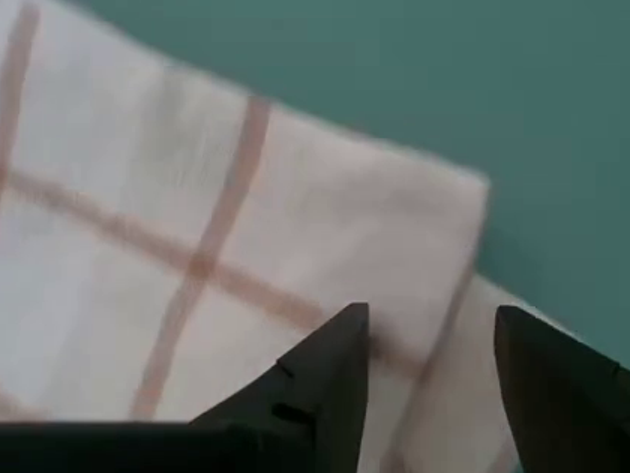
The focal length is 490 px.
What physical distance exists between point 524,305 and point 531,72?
67mm

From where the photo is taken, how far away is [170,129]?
0.145m

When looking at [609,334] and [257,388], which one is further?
[609,334]

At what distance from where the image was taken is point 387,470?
12.2cm

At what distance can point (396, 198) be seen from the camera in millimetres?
126

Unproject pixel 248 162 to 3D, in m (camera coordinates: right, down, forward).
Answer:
(-0.018, -0.020, 0.139)

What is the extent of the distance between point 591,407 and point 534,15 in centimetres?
11.8

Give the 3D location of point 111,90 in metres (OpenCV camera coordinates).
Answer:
(-0.059, -0.042, 0.151)

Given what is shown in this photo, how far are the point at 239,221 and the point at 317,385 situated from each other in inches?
3.06

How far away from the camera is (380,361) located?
4.86 inches

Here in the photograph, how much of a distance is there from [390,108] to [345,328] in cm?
8.1

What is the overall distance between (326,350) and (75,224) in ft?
0.342

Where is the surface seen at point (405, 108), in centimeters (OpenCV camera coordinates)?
(2.7, -3.8, 14.4)

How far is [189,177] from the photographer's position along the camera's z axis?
143mm

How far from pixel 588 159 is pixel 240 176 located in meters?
0.097

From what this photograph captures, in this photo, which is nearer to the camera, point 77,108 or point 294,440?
point 294,440

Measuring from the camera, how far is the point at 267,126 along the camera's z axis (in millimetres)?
138

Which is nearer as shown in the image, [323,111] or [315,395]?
[315,395]

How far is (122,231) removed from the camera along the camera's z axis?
0.146 meters

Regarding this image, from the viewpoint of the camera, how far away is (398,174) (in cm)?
12.6

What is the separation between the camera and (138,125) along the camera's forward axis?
147mm
